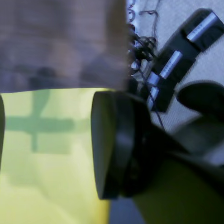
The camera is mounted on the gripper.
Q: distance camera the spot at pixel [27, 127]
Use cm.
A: 19.5cm
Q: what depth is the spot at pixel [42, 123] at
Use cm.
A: 19.6cm
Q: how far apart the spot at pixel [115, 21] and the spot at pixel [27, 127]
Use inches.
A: 4.2in
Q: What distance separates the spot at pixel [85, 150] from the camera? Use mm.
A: 214mm
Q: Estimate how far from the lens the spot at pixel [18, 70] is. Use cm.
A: 16.5cm
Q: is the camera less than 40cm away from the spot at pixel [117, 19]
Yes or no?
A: yes
